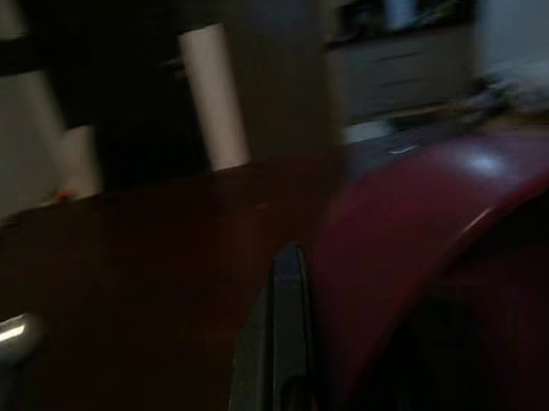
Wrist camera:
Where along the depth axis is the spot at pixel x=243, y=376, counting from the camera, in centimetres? around 6.9 cm
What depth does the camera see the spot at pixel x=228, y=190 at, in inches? around 30.2 in
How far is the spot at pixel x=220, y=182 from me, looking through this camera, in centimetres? around 81.3 cm
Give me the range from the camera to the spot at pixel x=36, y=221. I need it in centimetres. around 79.8 cm
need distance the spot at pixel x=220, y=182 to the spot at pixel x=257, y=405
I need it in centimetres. around 76.2 cm
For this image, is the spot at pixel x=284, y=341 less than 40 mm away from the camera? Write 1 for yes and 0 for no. 0
